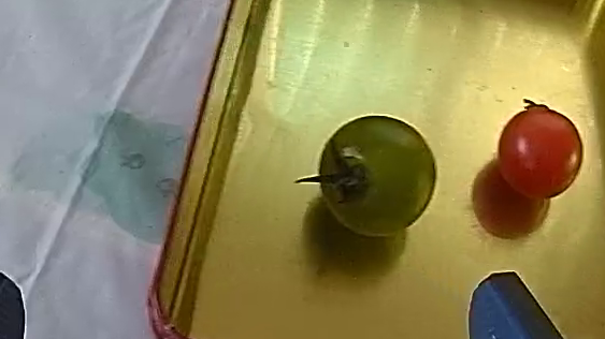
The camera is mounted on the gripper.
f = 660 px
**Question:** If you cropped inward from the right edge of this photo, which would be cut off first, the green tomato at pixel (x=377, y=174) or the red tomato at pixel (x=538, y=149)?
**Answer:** the red tomato

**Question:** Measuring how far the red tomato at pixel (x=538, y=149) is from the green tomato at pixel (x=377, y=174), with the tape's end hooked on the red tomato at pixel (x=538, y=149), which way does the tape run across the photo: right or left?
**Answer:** left

